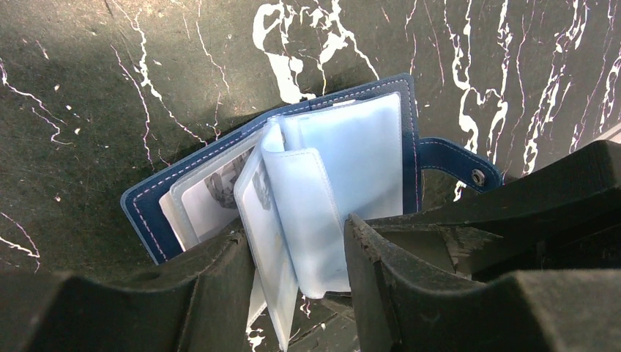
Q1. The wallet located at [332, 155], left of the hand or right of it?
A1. right

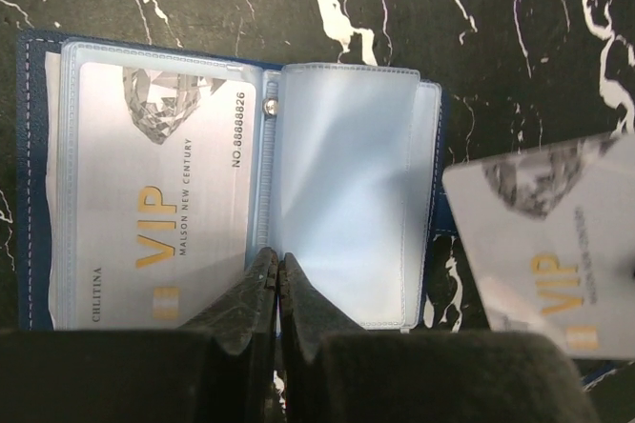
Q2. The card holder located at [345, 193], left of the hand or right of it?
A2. right

